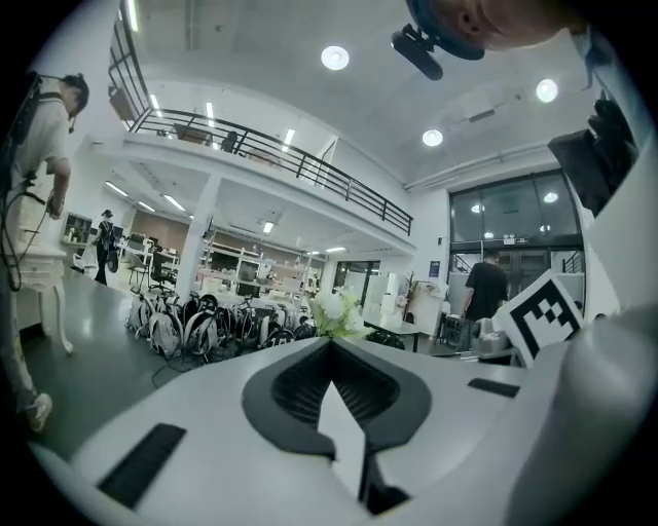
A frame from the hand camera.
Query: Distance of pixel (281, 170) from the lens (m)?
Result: 2.88 m.
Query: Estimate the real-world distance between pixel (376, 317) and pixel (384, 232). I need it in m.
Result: 2.59 m.
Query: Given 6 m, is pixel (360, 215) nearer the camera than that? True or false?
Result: True.
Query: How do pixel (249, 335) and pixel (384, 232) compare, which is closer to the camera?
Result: Pixel (249, 335).
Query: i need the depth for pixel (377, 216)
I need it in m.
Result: 3.98 m.
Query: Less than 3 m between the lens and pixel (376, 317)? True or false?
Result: True.
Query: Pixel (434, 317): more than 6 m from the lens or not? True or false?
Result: False.
